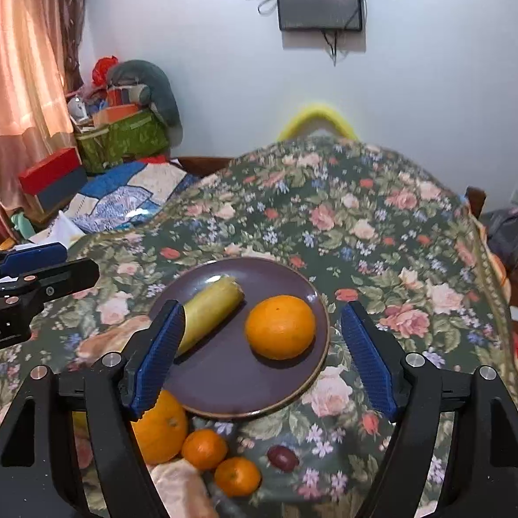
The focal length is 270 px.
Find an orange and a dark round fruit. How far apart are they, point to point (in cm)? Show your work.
Orange: at (280, 326), depth ≈ 22.1 cm
Dark round fruit: at (282, 457), depth ≈ 15.5 cm
Difference across the image ≈ 9.1 cm
Depth difference = 22.1 − 15.5 = 6.6 cm
Straight-line distance = √(difference across the image² + depth difference²) = √(9.1² + 6.6²) = 11.2 cm
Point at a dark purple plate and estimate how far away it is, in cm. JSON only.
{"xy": [219, 380], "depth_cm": 22.7}
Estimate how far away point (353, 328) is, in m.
0.099
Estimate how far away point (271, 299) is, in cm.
24.6
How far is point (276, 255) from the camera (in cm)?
37.5
